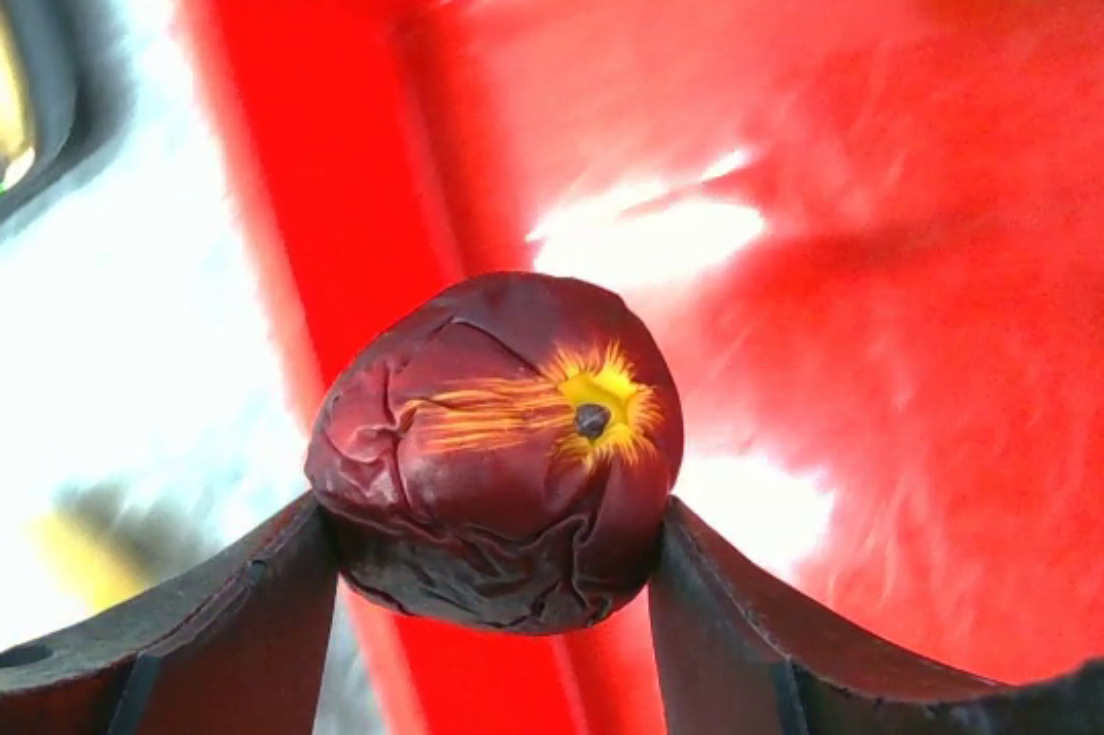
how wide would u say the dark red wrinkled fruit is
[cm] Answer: Something like 5.7 cm.
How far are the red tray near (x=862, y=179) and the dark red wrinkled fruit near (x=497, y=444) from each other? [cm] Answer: ~15.3 cm
